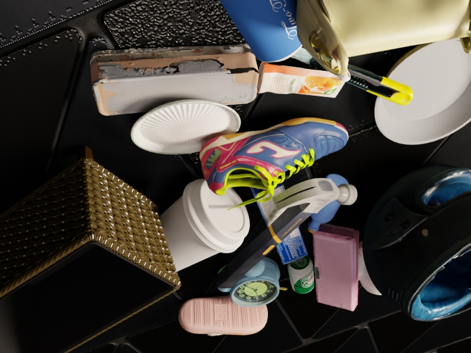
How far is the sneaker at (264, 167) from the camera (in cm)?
84.8
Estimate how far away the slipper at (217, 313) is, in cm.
119.9
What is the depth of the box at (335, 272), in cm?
113.5
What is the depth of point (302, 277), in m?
1.133
